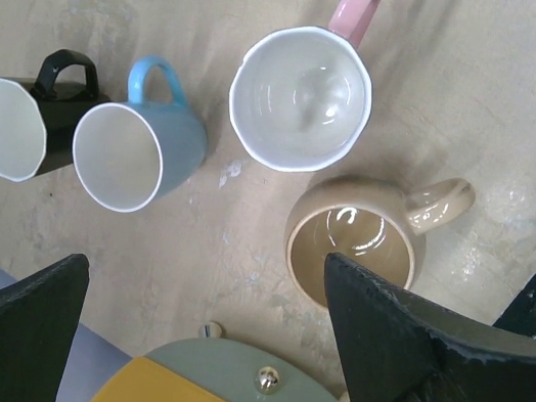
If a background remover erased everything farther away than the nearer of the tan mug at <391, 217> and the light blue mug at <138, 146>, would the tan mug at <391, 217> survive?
Yes.
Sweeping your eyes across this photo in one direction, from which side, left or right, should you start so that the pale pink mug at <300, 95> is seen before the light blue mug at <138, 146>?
Right.
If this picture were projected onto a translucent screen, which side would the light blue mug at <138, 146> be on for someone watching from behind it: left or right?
Right.
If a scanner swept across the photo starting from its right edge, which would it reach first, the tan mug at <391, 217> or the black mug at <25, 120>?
The tan mug.
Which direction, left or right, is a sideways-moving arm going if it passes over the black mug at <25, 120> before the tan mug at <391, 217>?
Right.
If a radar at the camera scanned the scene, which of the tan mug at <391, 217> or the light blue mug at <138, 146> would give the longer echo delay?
The light blue mug.
